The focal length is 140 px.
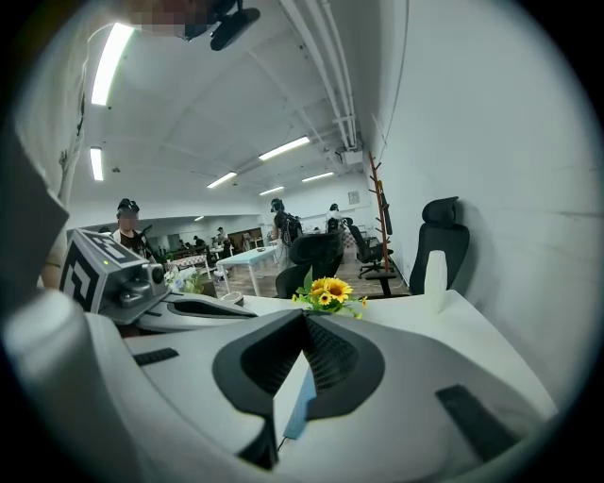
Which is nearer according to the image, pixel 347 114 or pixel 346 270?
pixel 347 114

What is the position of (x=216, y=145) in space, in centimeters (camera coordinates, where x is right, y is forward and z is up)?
(-218.6, 288.3, 233.6)

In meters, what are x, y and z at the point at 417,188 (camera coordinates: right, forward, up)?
(1.101, 1.115, 0.485)

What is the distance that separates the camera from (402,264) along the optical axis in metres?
2.042

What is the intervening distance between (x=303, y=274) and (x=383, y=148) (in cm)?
243.8

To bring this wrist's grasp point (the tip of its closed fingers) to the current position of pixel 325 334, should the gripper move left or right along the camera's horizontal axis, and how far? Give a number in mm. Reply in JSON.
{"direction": "right", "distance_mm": 20}

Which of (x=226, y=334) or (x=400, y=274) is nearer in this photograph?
(x=226, y=334)

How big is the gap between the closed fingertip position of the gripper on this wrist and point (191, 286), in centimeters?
57.3

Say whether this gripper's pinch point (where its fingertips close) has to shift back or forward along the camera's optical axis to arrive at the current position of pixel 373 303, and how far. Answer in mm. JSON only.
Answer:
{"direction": "forward", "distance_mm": 397}

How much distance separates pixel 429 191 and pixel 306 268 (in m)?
1.146

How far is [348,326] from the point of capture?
2.84 inches

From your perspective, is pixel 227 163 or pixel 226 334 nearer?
pixel 226 334

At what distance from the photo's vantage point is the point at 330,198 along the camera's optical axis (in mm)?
5175

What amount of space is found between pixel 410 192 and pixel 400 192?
38.2 cm

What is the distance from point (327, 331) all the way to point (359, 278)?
2.643m

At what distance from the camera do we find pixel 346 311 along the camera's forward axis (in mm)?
404

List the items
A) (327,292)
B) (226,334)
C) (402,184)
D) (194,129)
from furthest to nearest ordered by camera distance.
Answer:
(194,129) → (402,184) → (327,292) → (226,334)

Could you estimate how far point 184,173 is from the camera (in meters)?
3.535

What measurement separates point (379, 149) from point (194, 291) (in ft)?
10.006

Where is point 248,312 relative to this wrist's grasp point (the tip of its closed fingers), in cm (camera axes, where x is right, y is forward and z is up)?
(-4.8, 2.3, -2.2)

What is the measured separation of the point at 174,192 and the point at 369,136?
222.22 inches

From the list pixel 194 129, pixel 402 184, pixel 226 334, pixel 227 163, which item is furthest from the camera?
pixel 227 163

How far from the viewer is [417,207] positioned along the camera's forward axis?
1.206 meters

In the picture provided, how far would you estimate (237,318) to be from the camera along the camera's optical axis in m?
0.116

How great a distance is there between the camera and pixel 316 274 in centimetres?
71.1

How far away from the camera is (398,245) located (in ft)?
7.228

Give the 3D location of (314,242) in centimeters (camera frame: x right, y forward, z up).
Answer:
(5.2, 64.6, -2.1)
